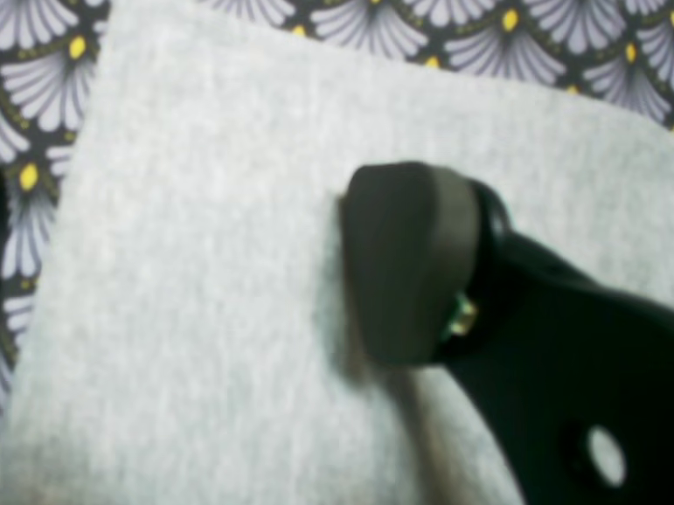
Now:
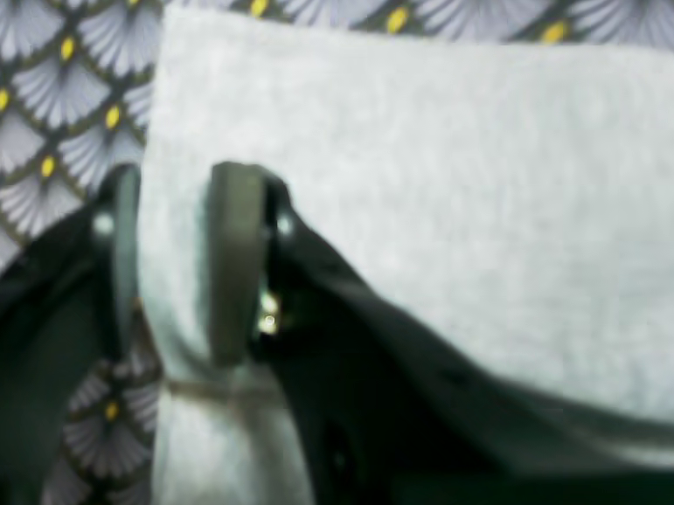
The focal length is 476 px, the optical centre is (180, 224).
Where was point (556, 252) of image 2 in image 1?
out of view
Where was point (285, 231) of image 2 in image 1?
moved
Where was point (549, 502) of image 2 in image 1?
on the gripper
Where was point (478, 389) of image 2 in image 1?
on the gripper
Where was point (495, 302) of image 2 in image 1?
out of view
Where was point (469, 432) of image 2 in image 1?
on the gripper
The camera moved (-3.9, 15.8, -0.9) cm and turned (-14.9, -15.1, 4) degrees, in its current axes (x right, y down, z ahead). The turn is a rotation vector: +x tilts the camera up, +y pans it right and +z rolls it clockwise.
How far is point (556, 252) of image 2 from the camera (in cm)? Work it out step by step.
Match in image 1: out of view, so can't triangulate
Depth ≈ 11.9 cm
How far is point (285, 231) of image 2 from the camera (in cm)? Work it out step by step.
Match in image 1: it moved, so can't triangulate
Depth ≈ 9.2 cm
